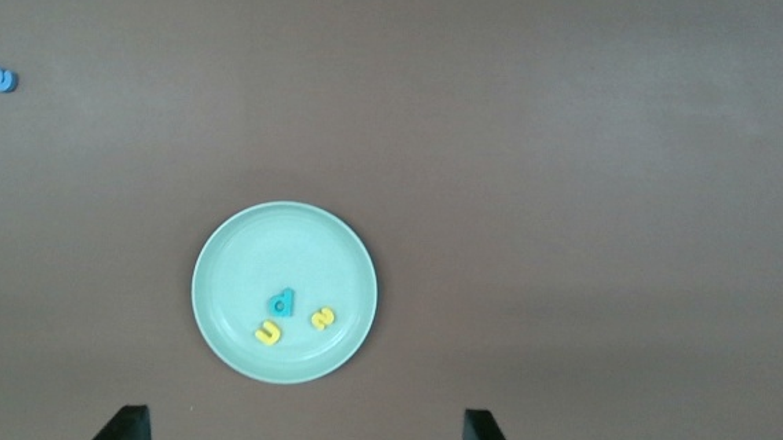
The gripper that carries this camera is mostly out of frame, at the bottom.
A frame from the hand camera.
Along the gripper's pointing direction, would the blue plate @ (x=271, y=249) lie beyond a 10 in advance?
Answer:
Yep.
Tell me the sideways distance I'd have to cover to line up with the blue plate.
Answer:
Left: 2.7 in.
